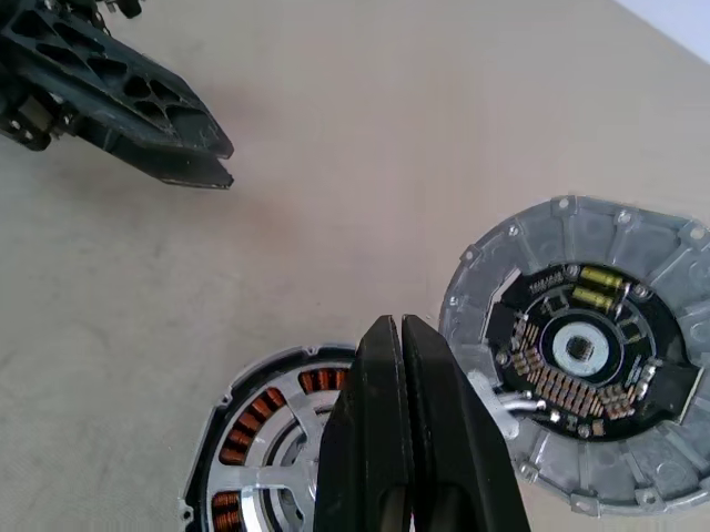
| pixel (318, 409) camera distance | 15.2 cm. |
| lens-to-round grey metal motor housing seen at (261, 444) distance | 14.2 cm. |
| est. distance the round grey lid seen at (577, 355) to the round grey metal motor housing seen at (261, 444) | 10.4 cm. |
| pixel (422, 331) z distance from camera | 8.7 cm. |
